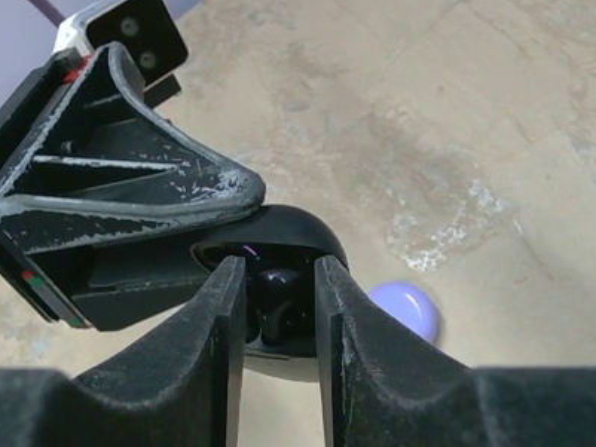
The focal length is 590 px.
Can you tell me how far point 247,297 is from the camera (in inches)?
6.10

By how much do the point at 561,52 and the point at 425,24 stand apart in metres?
0.109

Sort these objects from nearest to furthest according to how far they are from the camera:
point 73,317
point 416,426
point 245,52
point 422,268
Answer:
point 416,426
point 73,317
point 422,268
point 245,52

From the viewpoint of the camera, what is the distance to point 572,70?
40.0 cm

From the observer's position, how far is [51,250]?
0.582ft

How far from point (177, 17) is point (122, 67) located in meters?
0.452

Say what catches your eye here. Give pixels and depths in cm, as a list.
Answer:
- black earbud (278,291): 15.6 cm
- case (302,233): 15.3 cm

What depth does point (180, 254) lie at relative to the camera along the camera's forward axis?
0.181 meters

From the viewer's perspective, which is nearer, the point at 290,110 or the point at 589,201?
the point at 589,201

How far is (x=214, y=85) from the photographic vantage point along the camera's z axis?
52.4 centimetres

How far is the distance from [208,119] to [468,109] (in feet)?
0.720

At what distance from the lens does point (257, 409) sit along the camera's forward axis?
0.369m

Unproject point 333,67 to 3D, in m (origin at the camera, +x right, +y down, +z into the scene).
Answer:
(0.029, -0.130, 0.482)

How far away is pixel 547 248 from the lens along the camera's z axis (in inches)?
13.82

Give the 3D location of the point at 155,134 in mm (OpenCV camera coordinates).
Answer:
(-49, -31, 200)

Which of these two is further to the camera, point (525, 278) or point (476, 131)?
point (476, 131)

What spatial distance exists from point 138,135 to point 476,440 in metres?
0.184

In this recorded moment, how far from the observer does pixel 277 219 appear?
159 millimetres
